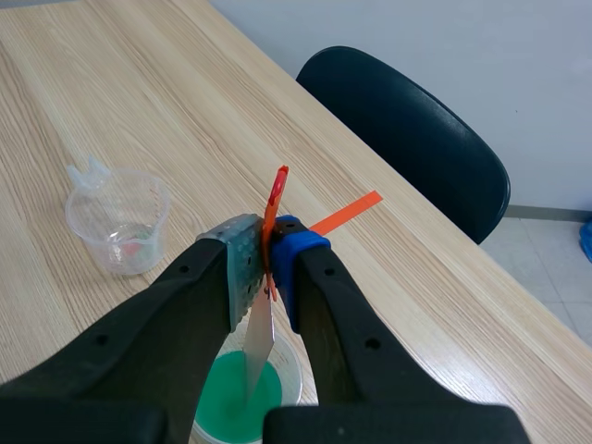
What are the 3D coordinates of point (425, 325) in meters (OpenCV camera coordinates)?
(0.146, 0.125, 0.427)

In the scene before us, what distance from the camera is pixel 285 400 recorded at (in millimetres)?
329

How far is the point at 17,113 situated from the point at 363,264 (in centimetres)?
51.6

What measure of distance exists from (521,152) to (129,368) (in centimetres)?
145.9

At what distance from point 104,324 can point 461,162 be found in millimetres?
563

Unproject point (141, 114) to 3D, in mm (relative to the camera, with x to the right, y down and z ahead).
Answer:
(-240, -158, 539)

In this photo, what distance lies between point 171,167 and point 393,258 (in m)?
0.32

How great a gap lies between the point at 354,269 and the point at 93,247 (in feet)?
0.94

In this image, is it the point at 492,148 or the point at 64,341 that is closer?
the point at 64,341

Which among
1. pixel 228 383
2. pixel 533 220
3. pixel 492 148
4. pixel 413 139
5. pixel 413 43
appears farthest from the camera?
pixel 533 220

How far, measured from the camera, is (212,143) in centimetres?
53.1

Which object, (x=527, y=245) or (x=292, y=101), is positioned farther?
(x=527, y=245)

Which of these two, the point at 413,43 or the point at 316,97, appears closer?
the point at 316,97

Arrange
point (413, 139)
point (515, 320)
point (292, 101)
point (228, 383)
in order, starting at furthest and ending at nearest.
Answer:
point (292, 101)
point (413, 139)
point (515, 320)
point (228, 383)

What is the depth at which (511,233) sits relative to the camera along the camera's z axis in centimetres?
154.0

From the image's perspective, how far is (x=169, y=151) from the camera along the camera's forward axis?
0.51m

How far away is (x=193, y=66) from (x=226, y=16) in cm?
28.2

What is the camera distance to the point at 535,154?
4.145 ft

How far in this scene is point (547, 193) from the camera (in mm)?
1457

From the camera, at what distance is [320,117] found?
616 mm

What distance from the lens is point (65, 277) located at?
378 mm

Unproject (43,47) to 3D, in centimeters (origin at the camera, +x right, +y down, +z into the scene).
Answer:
(-42.1, -28.2, 58.4)

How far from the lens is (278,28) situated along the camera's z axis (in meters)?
0.86
